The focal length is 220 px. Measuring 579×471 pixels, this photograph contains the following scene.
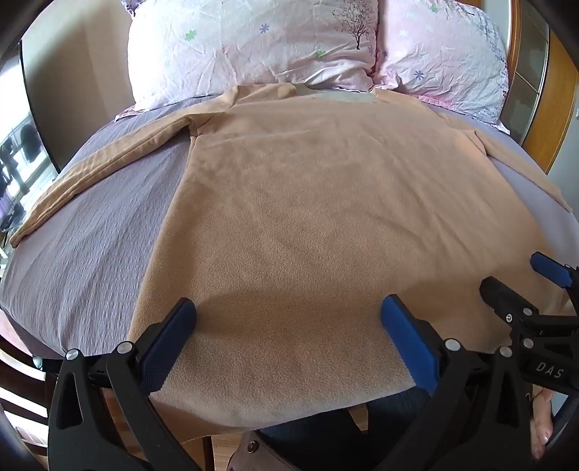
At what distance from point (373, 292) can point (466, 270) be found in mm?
79

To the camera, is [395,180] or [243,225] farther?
[395,180]

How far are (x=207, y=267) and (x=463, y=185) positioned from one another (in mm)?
251

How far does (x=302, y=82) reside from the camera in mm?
351

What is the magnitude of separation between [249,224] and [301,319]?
0.072 meters

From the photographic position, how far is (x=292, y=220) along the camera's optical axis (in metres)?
0.148

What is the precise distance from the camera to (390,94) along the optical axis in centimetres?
34.1

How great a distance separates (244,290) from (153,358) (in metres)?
0.063

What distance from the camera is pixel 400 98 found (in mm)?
333

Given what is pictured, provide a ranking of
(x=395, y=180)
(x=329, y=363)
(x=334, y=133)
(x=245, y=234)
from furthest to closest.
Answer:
(x=334, y=133)
(x=395, y=180)
(x=245, y=234)
(x=329, y=363)

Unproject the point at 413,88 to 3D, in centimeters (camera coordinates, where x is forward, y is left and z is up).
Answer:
(36.6, -28.3, 33.5)

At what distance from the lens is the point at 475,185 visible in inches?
7.12

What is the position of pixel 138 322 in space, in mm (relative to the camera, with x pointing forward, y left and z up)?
(95, 83, -48)

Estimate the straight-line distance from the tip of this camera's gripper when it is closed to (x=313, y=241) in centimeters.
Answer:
3.5

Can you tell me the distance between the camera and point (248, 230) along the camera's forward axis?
14.3 cm

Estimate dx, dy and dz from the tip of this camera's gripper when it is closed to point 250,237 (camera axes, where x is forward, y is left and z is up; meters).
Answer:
(0.009, 0.024, 0.034)

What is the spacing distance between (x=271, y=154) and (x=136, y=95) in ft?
1.323

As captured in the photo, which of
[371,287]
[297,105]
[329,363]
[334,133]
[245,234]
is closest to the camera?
[329,363]

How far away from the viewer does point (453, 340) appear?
0.063 m

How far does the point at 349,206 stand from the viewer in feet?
0.512

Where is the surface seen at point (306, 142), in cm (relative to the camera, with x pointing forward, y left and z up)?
(21.4, -1.8, 9.6)

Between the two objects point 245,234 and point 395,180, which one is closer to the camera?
point 245,234

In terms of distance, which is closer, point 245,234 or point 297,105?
point 245,234

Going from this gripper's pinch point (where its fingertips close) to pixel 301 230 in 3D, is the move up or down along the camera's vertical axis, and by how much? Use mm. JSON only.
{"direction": "up", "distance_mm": 38}

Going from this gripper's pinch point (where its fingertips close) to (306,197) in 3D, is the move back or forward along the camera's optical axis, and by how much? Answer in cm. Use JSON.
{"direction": "forward", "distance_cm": 3.2}

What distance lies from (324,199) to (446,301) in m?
0.111

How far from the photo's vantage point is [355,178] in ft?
0.583
